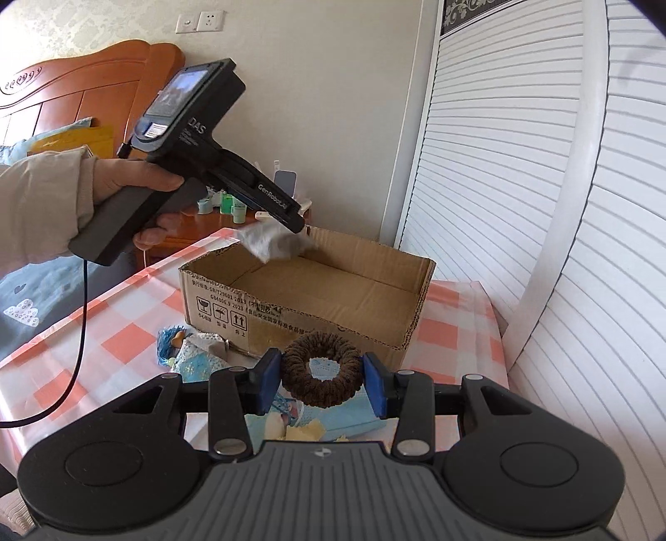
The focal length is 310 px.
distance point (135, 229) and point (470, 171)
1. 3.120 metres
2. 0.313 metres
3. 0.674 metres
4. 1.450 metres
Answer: 3.
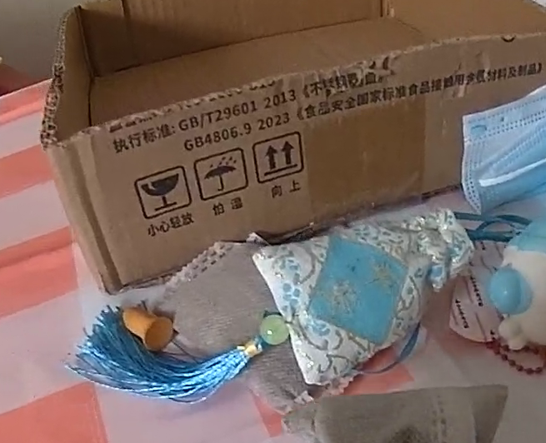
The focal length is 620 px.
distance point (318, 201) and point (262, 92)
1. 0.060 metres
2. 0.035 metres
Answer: 1.
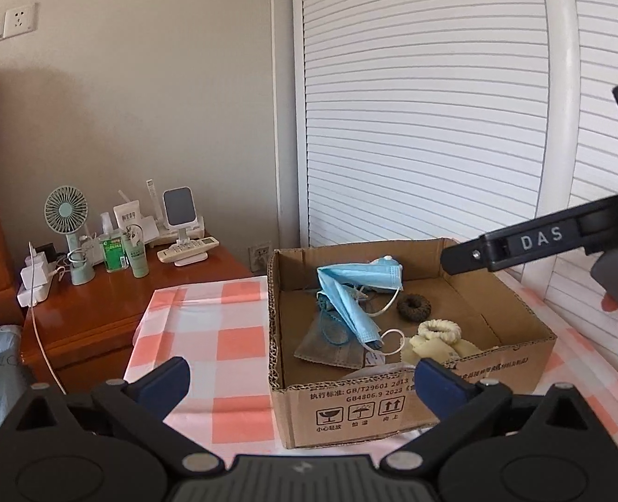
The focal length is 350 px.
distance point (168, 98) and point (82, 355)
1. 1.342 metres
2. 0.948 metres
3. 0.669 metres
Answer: 3.
